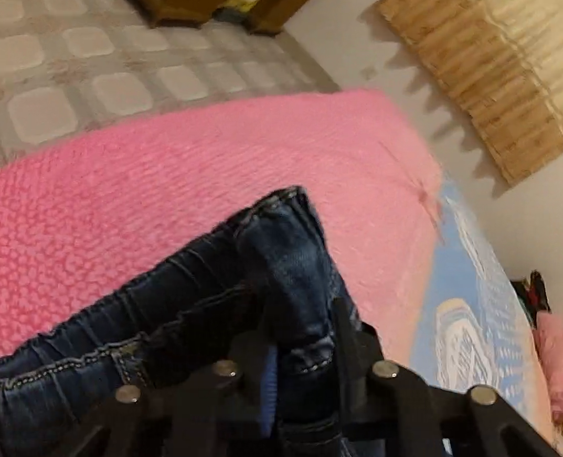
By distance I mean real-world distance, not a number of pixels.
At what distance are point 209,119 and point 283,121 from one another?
0.396ft

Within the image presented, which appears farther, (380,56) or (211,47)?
(380,56)

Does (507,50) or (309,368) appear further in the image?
(507,50)

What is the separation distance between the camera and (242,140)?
1.020 feet

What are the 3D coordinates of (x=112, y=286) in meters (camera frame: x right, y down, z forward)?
(-0.095, 0.032, 0.159)

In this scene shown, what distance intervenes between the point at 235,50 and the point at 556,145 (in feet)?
6.927

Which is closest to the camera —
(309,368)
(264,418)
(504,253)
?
(264,418)

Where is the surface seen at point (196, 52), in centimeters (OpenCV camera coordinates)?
(-39.2, -78.0, 124.4)

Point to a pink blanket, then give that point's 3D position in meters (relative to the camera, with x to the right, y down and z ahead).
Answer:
(106,204), at (-0.113, -0.015, 0.185)

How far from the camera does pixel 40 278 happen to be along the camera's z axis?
0.135 meters

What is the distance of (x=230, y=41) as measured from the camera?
5.028 feet

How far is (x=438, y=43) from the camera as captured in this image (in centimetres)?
158.8

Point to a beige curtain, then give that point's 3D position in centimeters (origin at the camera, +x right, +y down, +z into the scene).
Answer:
(525,41), at (149.9, -117.7, 130.8)

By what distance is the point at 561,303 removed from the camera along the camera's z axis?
5.593ft

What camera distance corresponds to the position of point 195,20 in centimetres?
128.2

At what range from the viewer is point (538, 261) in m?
1.878

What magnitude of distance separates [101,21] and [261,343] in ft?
4.424

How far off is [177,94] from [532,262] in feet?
8.415

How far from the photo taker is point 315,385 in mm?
91
